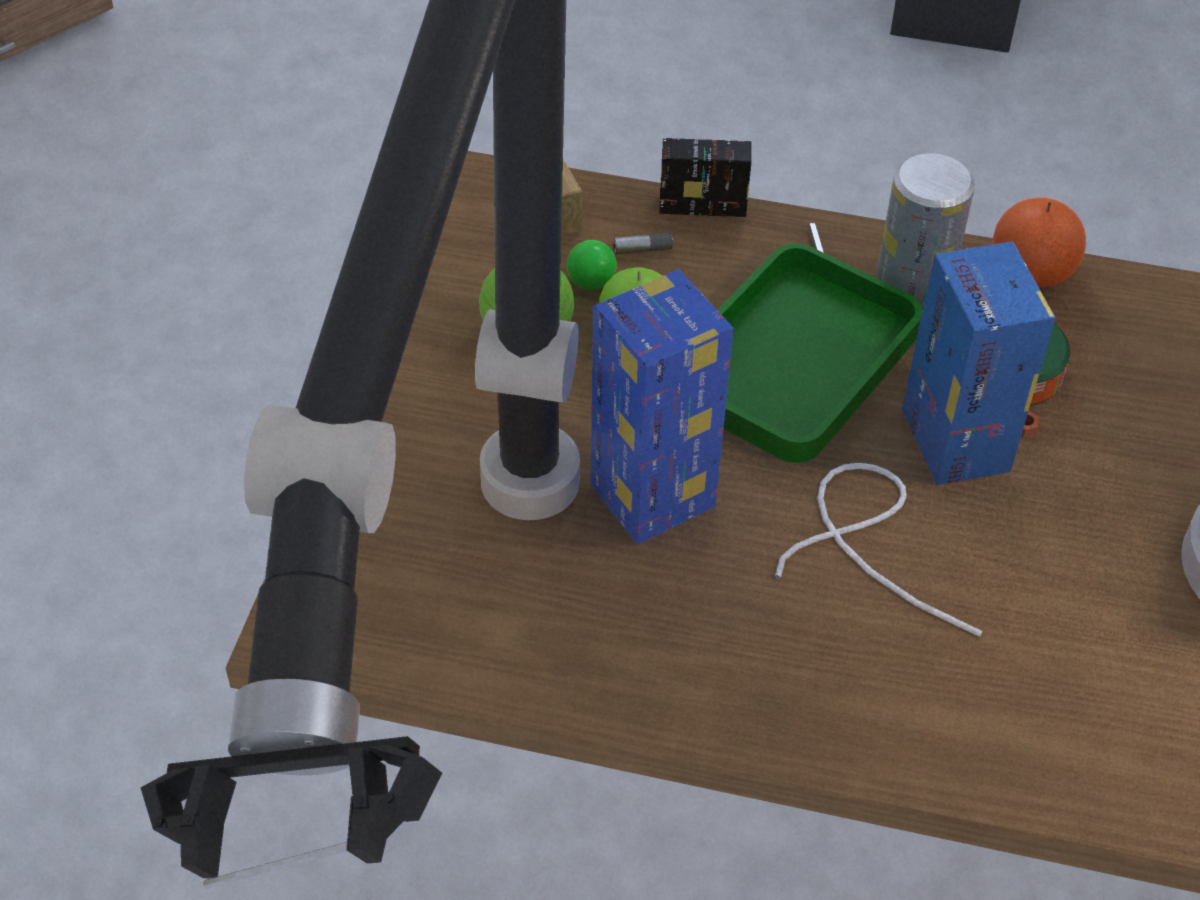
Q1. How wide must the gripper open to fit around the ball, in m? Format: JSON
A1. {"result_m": 0.04}

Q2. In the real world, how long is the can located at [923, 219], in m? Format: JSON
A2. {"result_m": 0.12}

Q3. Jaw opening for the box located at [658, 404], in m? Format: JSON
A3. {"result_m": 0.10}

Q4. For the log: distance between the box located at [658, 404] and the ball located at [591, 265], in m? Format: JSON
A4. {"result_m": 0.29}

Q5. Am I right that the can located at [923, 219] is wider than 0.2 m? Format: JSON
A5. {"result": false}

